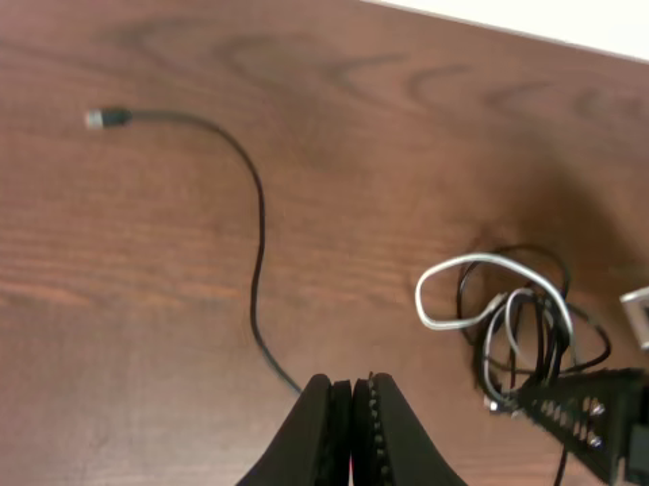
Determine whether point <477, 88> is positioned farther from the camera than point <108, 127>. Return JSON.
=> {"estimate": true}
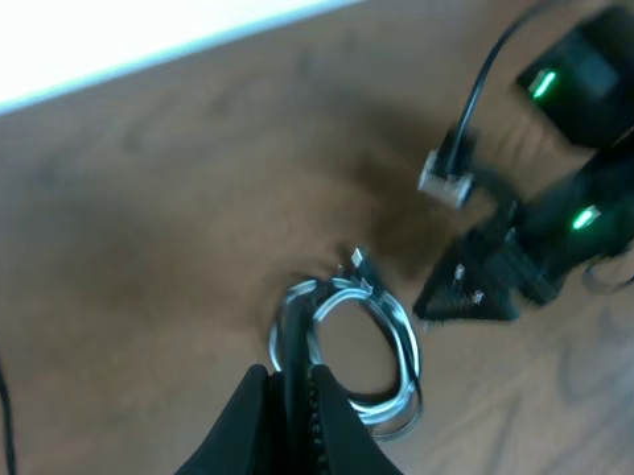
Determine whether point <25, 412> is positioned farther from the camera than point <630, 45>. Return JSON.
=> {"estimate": true}
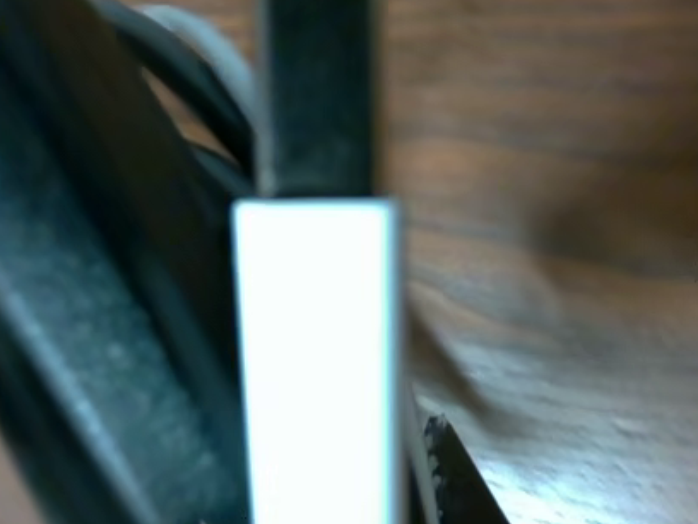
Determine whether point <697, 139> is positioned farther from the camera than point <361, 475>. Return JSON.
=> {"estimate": true}
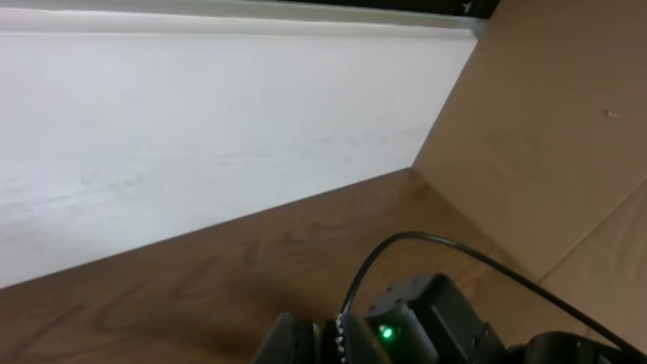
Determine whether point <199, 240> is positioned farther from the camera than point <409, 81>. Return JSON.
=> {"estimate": false}
